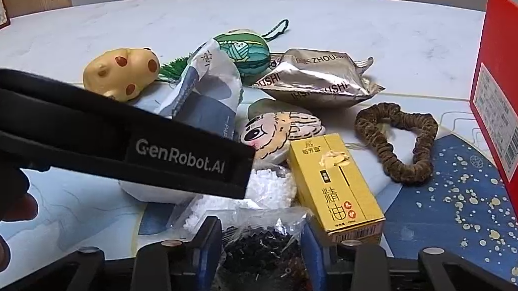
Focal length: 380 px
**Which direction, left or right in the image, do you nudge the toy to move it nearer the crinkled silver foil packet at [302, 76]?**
right

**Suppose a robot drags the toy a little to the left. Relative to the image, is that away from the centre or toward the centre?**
away from the centre

